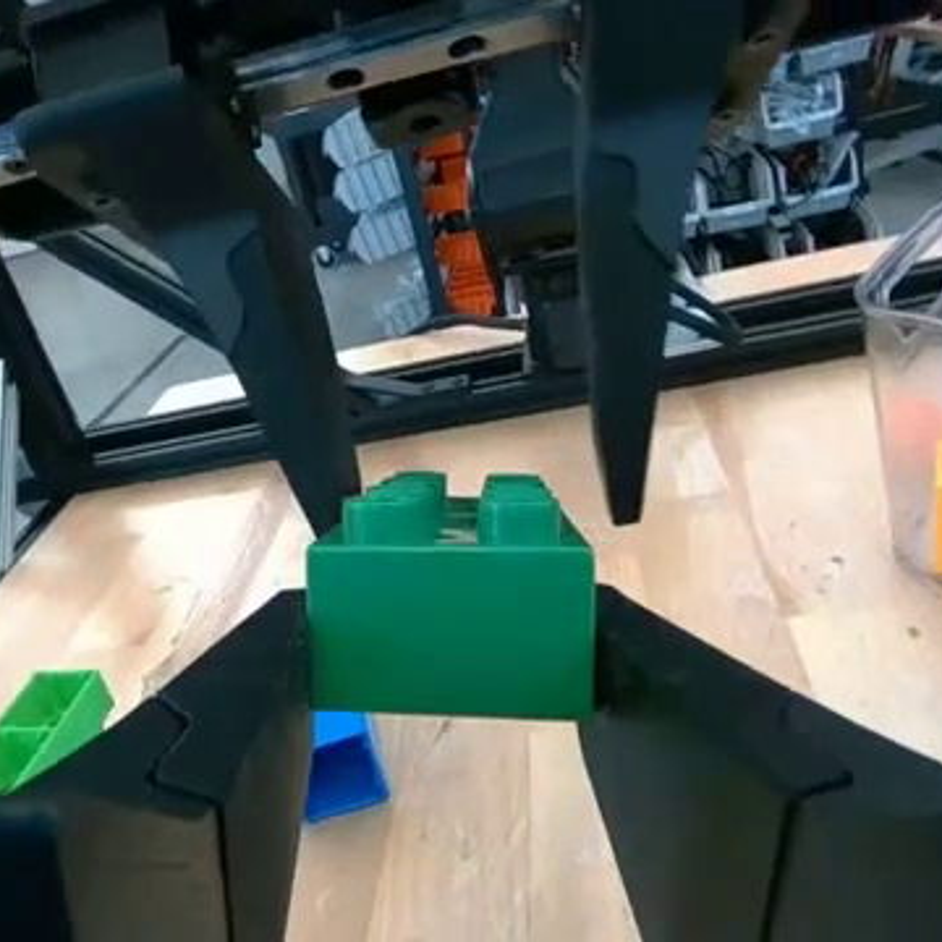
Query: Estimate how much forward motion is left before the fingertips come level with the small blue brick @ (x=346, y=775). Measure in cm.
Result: 13.5 centimetres.
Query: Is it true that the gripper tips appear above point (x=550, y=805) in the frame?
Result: Yes.
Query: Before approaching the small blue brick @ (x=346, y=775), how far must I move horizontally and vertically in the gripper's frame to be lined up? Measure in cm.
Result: Left by 1.4 centimetres, down by 14.0 centimetres.
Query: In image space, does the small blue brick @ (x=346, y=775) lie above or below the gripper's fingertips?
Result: Below.
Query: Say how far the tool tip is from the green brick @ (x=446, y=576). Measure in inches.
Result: 0.6 inches.
